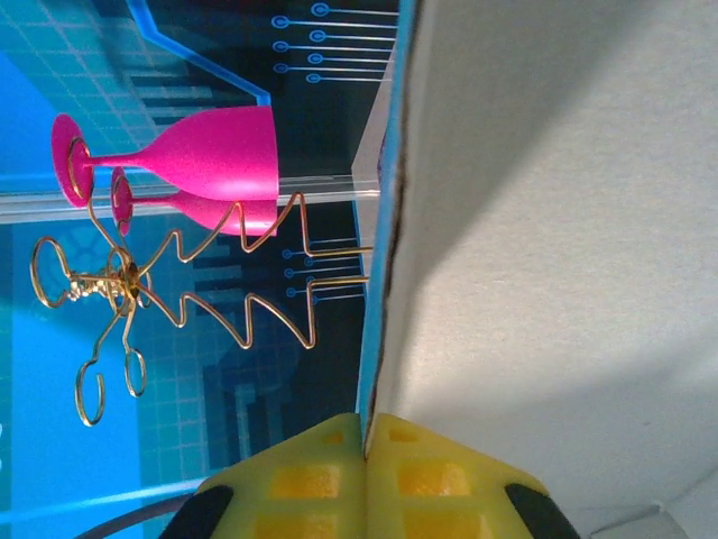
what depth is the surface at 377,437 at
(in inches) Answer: 3.1 in
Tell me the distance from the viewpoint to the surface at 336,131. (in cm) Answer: 67.2 cm
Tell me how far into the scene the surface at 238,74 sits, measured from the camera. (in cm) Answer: 51.3 cm
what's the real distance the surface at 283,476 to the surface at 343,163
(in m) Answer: 0.762 m
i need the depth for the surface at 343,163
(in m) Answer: 0.796 m
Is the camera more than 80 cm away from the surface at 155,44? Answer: No
